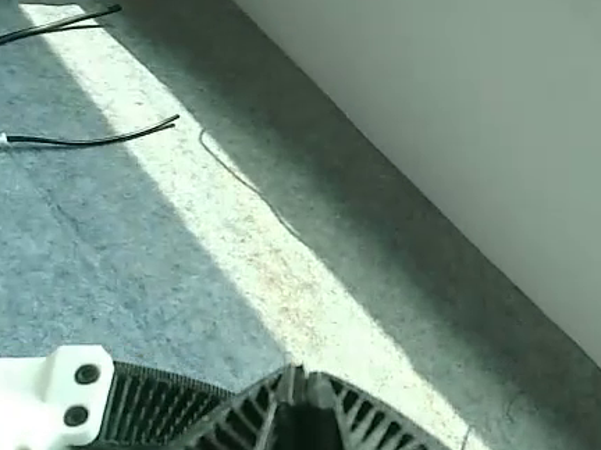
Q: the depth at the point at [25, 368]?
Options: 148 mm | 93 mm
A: 148 mm
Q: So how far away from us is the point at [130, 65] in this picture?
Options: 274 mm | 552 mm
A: 552 mm
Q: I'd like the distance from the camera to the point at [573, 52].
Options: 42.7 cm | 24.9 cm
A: 42.7 cm
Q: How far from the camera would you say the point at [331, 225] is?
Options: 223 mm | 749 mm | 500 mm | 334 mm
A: 500 mm
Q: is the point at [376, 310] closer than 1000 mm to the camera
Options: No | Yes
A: Yes
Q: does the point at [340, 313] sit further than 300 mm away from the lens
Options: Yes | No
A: Yes
